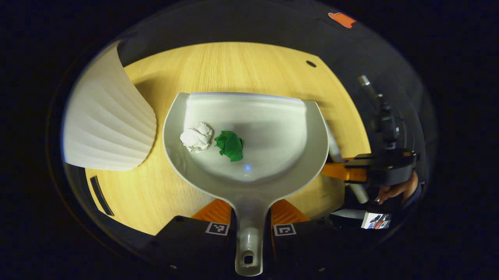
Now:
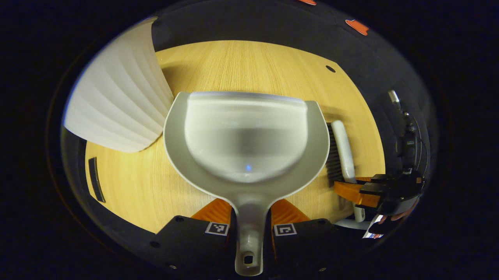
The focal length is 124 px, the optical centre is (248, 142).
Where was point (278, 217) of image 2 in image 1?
on the gripper
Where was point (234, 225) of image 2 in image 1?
on the gripper
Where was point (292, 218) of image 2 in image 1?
on the gripper
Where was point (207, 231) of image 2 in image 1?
on the gripper
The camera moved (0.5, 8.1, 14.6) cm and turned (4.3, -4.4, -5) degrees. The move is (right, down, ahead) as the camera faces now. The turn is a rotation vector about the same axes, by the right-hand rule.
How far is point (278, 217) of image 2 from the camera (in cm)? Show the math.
Same point in image 1: it moves with the camera, so can't triangulate
Estimated depth ≈ 8.2 cm
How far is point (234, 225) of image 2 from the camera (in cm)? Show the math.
Same point in image 1: it moves with the camera, so can't triangulate
Estimated depth ≈ 7.5 cm
